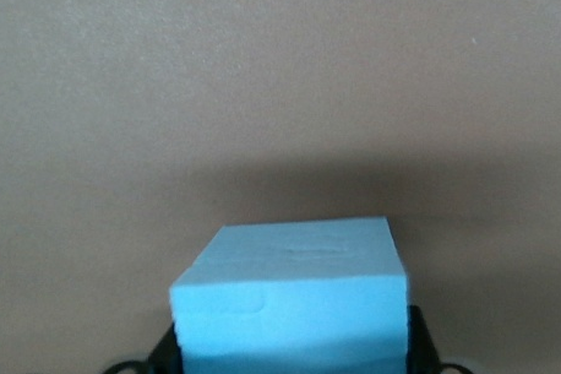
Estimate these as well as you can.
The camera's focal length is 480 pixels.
**How does the arm need to move the fingertips, in the gripper frame, to reach the blue block at x=290, y=313 (centimeters)?**
Left by 0.0cm, up by 2.4cm, back by 4.3cm

